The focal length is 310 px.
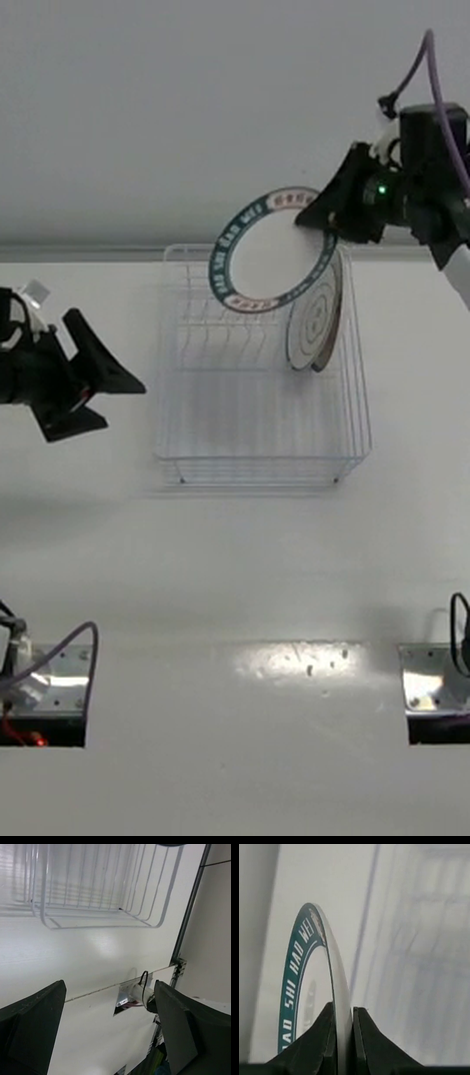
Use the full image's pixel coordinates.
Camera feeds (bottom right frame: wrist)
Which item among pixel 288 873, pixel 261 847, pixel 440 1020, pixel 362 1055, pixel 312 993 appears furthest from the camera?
pixel 261 847

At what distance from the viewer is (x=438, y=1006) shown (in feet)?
1.559

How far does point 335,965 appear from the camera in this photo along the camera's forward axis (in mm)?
129

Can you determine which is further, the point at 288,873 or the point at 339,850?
the point at 288,873

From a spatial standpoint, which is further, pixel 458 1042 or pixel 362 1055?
pixel 458 1042

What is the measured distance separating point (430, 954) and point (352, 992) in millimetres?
174

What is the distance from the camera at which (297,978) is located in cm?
22.9

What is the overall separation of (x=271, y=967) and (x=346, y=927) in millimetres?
258

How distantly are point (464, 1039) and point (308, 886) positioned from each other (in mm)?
454

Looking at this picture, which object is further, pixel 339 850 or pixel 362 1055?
pixel 339 850

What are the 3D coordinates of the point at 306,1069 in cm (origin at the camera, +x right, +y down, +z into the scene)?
(-1.2, 2.7, 7.3)

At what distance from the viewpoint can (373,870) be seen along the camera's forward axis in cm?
56.9

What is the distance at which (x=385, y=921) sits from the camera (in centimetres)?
54.6

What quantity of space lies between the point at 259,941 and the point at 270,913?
0.164 meters

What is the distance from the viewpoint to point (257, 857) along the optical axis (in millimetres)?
858

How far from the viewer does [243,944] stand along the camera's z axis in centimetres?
87.8

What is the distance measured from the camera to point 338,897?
2.035ft

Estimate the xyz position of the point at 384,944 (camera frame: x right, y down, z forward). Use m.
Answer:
(0.053, -0.026, 0.545)

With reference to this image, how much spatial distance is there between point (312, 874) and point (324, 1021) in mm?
602

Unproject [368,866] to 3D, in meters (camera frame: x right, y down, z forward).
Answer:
(0.026, -0.175, 0.576)

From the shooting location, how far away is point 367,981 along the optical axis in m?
0.566

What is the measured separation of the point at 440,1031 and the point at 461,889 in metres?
0.220

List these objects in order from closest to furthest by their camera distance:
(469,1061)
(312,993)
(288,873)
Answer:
(312,993), (469,1061), (288,873)
